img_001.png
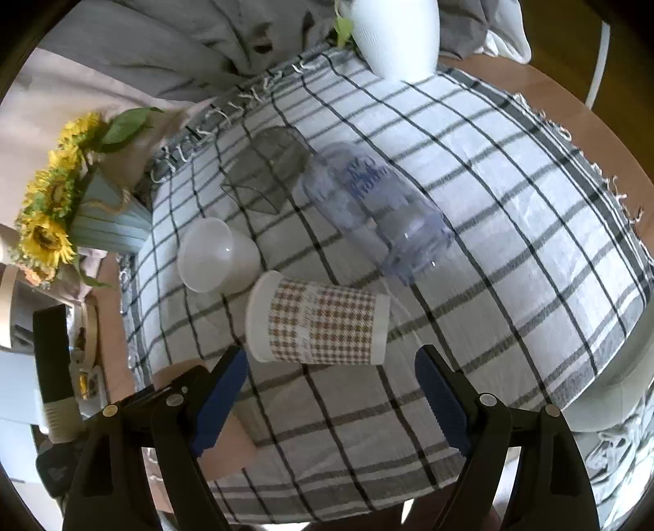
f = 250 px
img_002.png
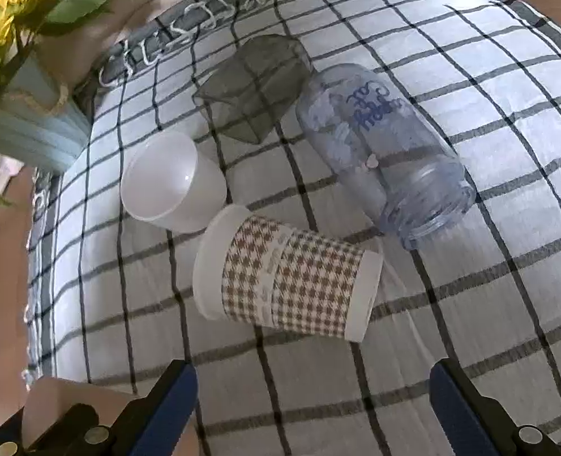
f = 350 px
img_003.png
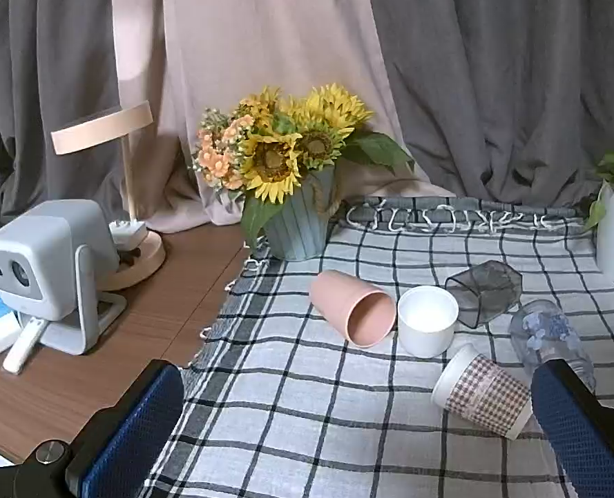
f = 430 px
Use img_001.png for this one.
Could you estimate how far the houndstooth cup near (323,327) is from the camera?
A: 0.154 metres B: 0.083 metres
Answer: A
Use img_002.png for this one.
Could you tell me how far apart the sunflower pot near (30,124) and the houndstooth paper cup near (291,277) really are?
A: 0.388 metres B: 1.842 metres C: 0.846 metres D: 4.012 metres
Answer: A
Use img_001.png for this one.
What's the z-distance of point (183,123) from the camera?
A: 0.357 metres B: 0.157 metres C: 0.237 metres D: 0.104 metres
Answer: A
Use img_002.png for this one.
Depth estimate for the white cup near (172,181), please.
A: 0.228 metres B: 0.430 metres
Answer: A
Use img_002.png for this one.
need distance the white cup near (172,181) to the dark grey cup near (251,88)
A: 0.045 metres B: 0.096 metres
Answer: B
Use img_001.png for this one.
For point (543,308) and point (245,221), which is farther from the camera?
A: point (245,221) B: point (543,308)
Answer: A
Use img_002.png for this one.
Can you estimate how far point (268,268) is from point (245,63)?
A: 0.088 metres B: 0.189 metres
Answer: B
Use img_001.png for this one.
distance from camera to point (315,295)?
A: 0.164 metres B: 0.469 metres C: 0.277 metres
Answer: A
